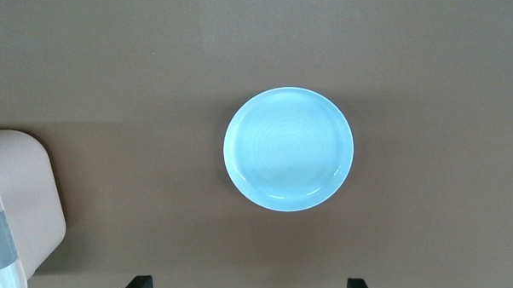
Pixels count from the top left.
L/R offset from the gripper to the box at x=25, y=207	left 302mm
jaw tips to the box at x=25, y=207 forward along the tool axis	250mm
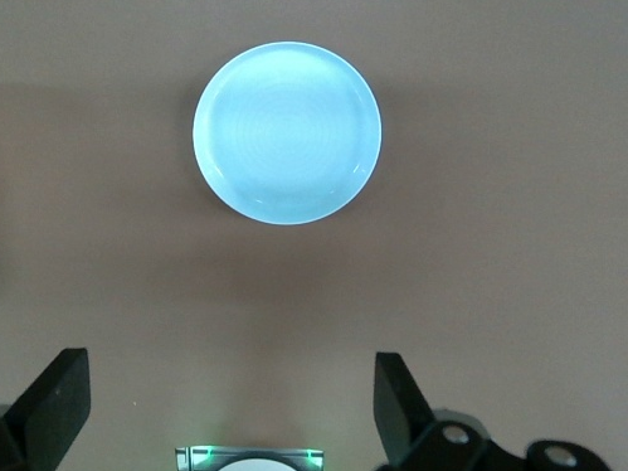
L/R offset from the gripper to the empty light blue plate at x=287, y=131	right 33mm
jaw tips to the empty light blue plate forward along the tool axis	338mm
